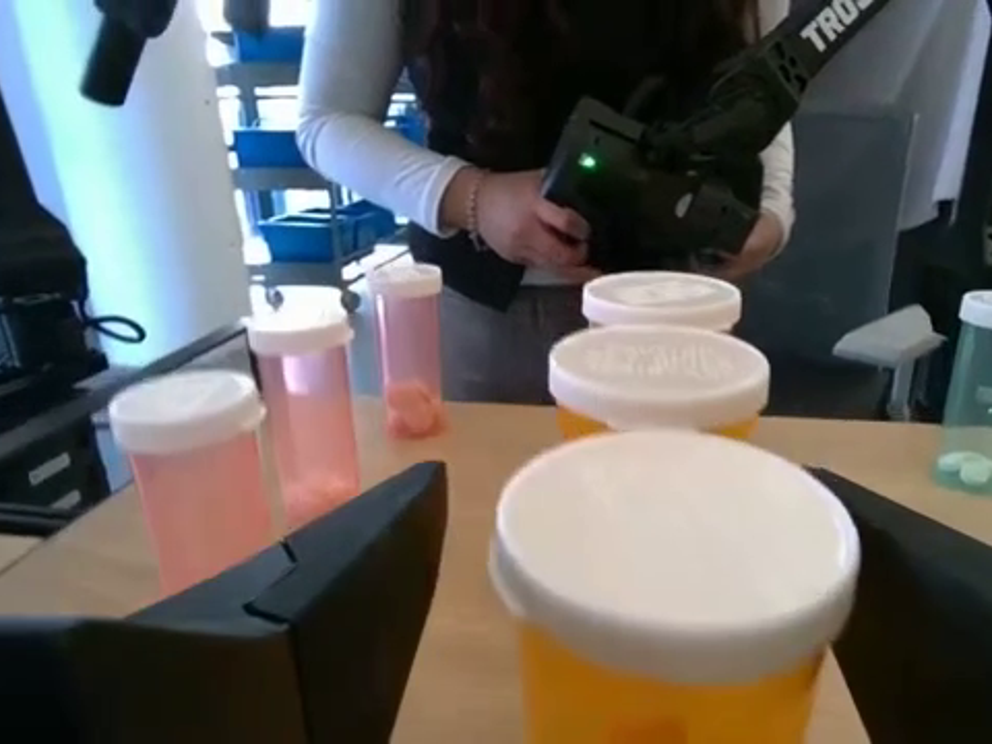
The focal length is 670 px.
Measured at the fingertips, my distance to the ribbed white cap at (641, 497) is 2.5cm.
